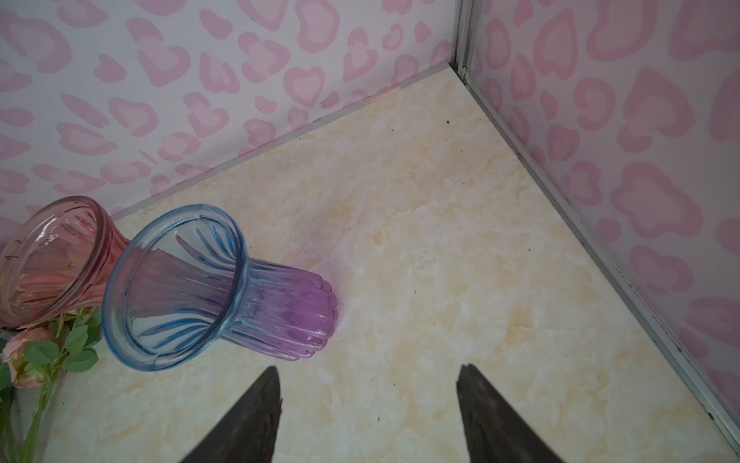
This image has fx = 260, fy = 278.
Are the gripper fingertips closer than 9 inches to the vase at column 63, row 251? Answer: No
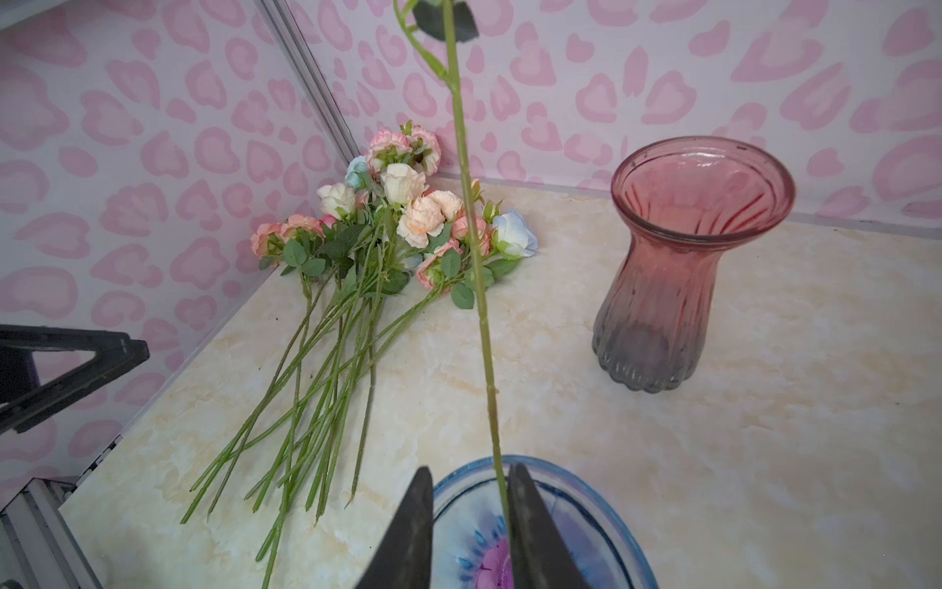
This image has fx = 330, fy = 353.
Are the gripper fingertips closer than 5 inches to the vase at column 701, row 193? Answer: No
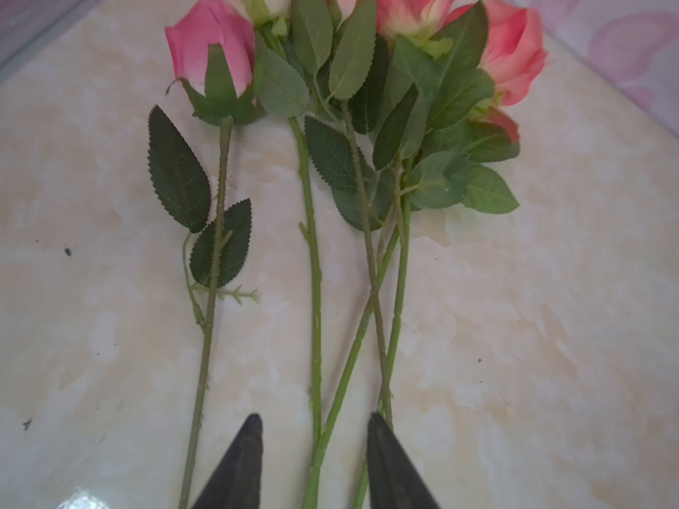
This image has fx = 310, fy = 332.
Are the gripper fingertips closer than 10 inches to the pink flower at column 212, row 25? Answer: Yes
